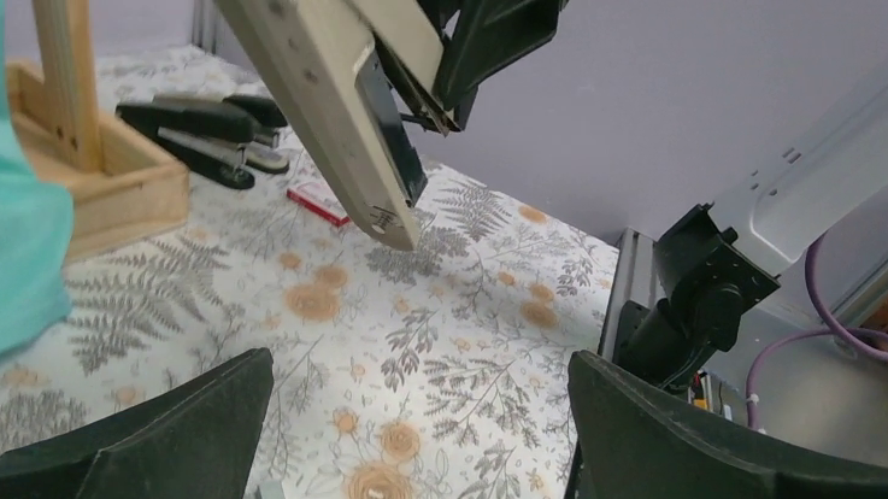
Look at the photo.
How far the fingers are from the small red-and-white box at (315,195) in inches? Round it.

17

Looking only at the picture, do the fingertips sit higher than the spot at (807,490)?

yes

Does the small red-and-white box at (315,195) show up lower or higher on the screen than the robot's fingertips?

higher

